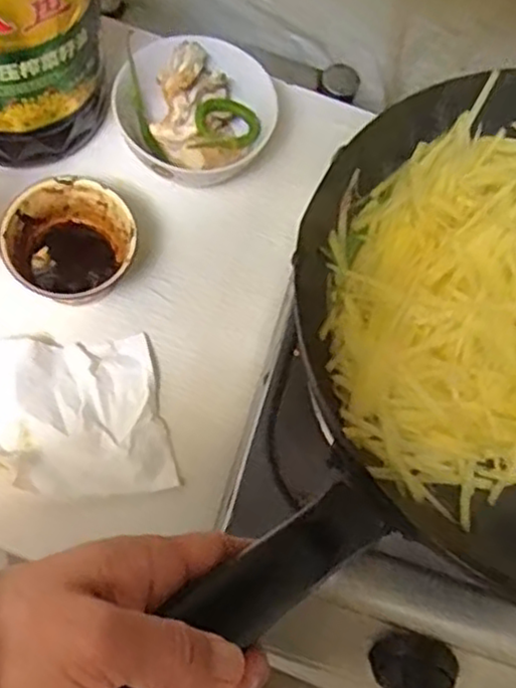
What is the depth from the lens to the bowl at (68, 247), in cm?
59.3
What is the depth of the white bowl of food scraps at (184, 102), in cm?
63.3
